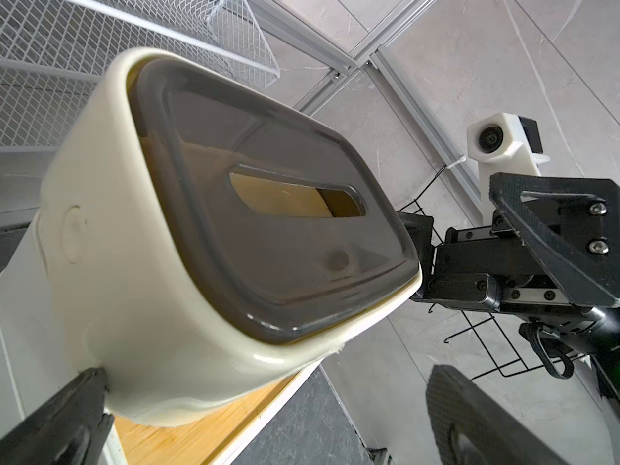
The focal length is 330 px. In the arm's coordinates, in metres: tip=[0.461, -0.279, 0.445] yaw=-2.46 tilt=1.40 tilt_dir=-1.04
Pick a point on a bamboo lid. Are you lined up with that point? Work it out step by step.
Bamboo lid: at (187, 442)
Where the gripper would land if lowered vertically: (172, 440)
Error right in the image ~ 0.006 m
Error up in the image ~ 0.001 m
Image right, in the arm's axes = (cos(yaw), sin(yaw)) = (cos(-2.46), sin(-2.46)) = (-0.777, -0.630)
Image up, in the arm's axes = (-sin(yaw), cos(yaw)) = (0.630, -0.777)
Move = error right * image right + error up * image up = 0.006 * (-0.777, -0.630) + 0.001 * (0.630, -0.777) = (-0.004, -0.005) m
New position = tip + move = (0.461, -0.279) + (-0.004, -0.005) = (0.457, -0.284) m
Distance to move = sqrt((-0.004)**2 + (-0.005)**2) = 0.006 m
Lined up (within 0.02 m)? 0.006 < 0.02, so yes
